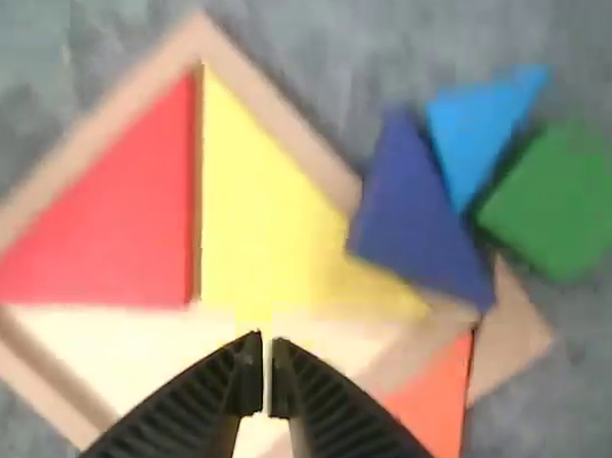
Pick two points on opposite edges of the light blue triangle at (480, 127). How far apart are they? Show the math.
Actual size ≈ 2.3 cm
Opposite edges: (434, 99), (508, 144)
Size in the image = √((508 - 434)² + (144 - 99)²) = 87 px
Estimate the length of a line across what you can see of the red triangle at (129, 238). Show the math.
Actual size ≈ 4.8 cm
Opposite edges: (74, 184), (191, 298)
Size in the image = √((191 - 74)² + (298 - 184)²) = 163 px
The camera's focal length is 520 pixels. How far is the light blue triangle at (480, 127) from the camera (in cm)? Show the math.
Distance from the camera = focal length × actual size / size in the image = 520 × 2.3 / 87 = 13.7 cm
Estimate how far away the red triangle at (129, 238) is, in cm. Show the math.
Distance from the camera = focal length × actual size / size in the image = 520 × 4.8 / 163 = 15.3 cm
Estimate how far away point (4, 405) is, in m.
0.176
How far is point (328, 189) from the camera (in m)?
0.151
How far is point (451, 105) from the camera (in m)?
0.143
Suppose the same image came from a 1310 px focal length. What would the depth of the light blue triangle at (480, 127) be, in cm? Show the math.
Distance from the camera = focal length × actual size / size in the image = 1310 × 2.3 / 87 = 34.6 cm
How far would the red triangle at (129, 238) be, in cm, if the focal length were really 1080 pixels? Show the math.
Distance from the camera = focal length × actual size / size in the image = 1080 × 4.8 / 163 = 31.8 cm
